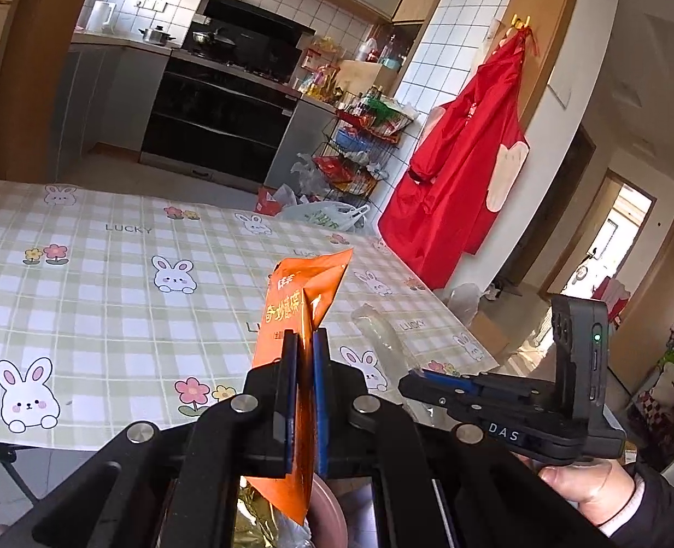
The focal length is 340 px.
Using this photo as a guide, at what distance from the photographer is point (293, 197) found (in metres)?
1.87

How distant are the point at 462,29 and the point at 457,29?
0.127 feet

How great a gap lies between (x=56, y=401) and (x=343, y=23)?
9.754 feet

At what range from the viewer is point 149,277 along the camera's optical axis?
0.46 metres

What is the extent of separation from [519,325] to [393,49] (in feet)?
8.34

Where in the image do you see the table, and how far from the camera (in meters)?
[87, 270], 0.398 meters

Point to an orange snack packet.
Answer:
(300,309)

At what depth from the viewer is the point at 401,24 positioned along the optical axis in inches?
75.51

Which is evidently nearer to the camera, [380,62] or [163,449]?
[163,449]

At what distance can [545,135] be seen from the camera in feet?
3.48

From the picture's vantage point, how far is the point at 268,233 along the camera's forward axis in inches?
30.72

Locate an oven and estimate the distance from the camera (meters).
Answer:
(218, 117), 1.904 meters

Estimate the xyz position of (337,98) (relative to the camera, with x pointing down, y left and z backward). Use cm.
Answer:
(-127.1, -2.7, -221.0)

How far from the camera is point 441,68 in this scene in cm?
153.0

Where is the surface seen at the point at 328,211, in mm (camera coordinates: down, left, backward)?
(-303, 41, -1630)

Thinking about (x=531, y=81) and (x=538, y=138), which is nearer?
(x=531, y=81)

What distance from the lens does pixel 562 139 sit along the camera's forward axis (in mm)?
1104

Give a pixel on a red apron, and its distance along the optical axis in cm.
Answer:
(464, 172), 102.7 cm

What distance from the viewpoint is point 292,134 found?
210.7 centimetres

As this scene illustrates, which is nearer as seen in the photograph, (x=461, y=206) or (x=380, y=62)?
(x=461, y=206)

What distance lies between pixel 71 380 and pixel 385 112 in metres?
1.78
